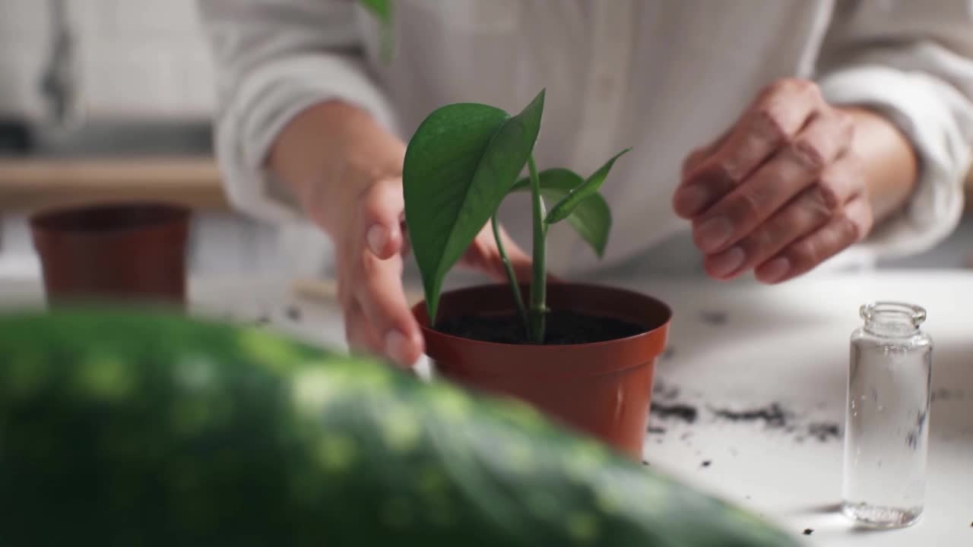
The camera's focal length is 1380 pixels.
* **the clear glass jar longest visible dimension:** 10.9 centimeters
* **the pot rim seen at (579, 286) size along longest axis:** 12.3 centimeters
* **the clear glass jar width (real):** 4.0 centimeters
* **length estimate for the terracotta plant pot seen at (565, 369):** 10.5 centimeters
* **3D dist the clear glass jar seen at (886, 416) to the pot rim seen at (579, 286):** 16.4 centimeters
